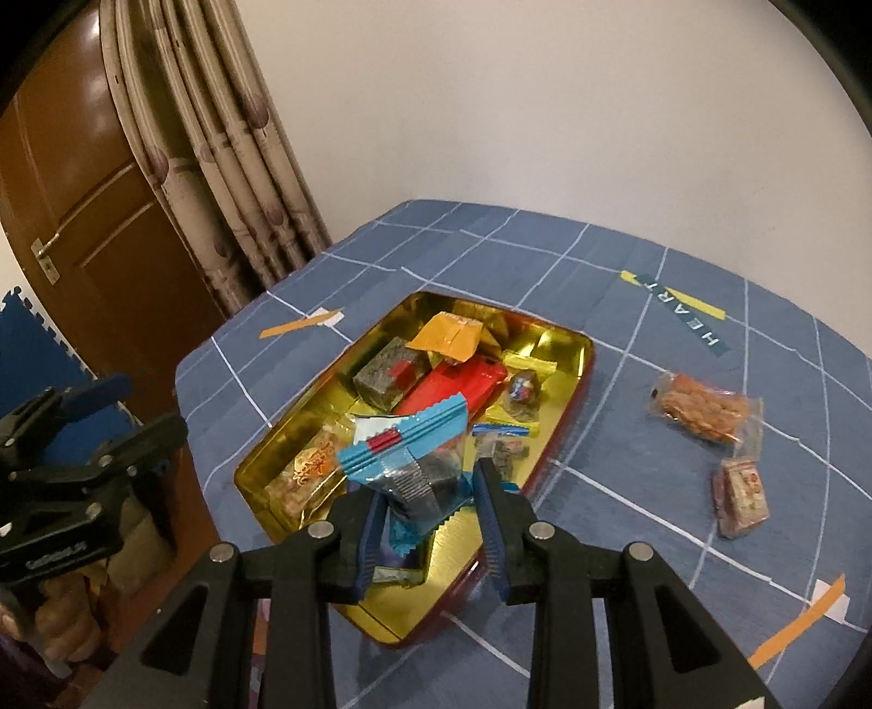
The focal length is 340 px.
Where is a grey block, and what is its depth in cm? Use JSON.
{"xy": [385, 377], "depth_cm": 27.4}
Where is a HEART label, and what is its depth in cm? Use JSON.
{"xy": [682, 311], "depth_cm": 27.6}
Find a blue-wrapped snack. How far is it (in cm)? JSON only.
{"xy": [412, 464], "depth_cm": 9.4}
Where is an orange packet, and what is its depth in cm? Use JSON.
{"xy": [447, 336], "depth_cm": 27.0}
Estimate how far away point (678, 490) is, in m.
0.173
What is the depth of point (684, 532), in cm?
15.3
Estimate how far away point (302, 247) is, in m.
1.036
